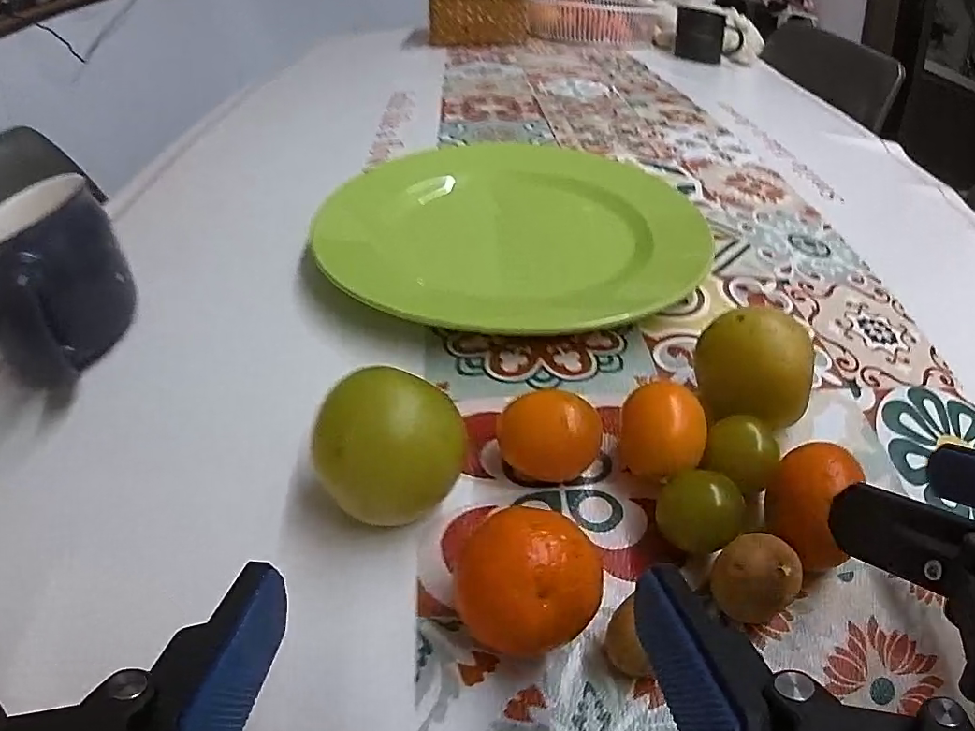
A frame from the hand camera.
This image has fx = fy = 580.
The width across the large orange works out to 40 mm.
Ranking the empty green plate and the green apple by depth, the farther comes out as the empty green plate.
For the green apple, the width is 47 mm.
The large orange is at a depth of 136 mm.
